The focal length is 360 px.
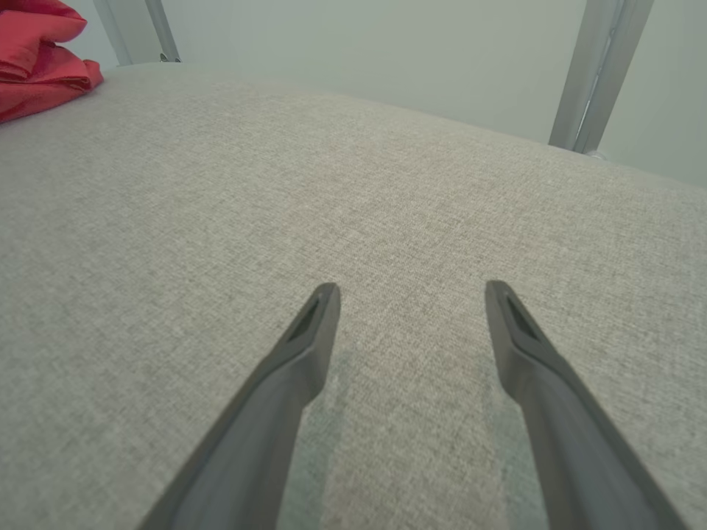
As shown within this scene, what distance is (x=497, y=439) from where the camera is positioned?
0.099 meters

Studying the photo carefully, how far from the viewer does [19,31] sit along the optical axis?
32.3 centimetres

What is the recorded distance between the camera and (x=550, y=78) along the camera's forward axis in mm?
468

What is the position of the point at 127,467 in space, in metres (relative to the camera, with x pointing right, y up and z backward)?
(-0.063, -0.057, -0.107)

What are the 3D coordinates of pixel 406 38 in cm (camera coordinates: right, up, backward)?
(8.6, 36.2, -56.7)

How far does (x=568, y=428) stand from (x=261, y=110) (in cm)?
31.1

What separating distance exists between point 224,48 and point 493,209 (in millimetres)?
906

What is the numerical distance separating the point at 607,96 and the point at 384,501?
563 mm

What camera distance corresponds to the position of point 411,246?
162 millimetres

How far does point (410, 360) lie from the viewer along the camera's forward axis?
0.394 feet

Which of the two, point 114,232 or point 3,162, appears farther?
point 3,162

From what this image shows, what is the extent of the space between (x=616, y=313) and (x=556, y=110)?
0.476m

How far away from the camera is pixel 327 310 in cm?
9.7

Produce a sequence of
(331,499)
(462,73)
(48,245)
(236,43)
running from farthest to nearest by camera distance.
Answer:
(236,43) > (462,73) > (48,245) > (331,499)

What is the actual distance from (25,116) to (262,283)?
1.092ft

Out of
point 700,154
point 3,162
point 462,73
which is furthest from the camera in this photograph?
point 462,73

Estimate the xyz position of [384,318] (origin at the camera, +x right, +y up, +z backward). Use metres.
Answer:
(0.012, -0.020, -0.133)

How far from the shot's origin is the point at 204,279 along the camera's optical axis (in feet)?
0.516

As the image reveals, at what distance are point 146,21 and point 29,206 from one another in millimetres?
1002

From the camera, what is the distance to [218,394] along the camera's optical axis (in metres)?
0.120

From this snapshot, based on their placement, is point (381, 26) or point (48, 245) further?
point (381, 26)

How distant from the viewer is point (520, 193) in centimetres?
19.1

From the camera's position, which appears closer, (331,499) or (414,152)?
(331,499)
